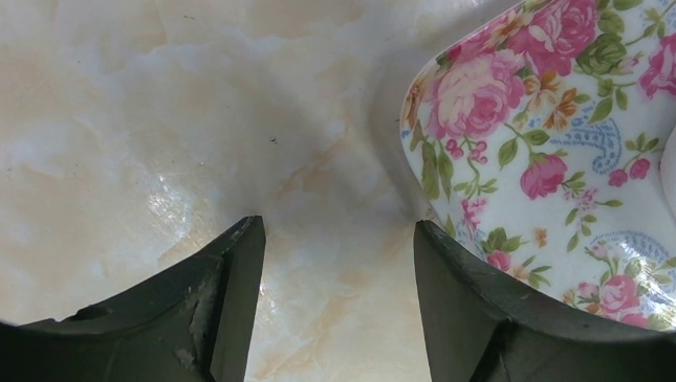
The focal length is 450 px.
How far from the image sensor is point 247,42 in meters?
0.131

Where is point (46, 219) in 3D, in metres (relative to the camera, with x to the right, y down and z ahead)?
(-0.095, 0.009, 0.146)

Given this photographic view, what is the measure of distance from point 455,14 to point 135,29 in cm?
9.4

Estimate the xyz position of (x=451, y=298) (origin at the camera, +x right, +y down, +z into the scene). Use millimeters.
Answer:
(25, 23, 99)

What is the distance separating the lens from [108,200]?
145 mm

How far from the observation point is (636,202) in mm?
156

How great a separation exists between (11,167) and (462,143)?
5.61 inches

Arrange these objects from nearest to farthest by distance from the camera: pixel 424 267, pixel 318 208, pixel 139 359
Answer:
pixel 139 359 < pixel 424 267 < pixel 318 208

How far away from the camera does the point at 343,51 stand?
13.4cm

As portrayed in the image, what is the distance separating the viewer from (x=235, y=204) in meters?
0.149

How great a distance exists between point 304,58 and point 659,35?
10.9 centimetres

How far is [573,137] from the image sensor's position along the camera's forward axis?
146 millimetres

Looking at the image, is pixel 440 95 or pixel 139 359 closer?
pixel 139 359

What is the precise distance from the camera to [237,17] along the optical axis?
0.129m

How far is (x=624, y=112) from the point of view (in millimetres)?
144

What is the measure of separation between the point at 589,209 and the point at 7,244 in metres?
0.196

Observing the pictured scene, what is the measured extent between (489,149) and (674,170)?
0.059 meters

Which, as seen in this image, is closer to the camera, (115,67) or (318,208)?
(115,67)

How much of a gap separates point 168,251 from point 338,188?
0.201 feet

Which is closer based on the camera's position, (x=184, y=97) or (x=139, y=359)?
(x=139, y=359)

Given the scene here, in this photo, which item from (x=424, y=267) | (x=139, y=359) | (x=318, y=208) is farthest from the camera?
(x=318, y=208)

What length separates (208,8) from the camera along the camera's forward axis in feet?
0.418

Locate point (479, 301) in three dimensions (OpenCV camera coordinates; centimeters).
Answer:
(2.6, 2.0, 8.3)
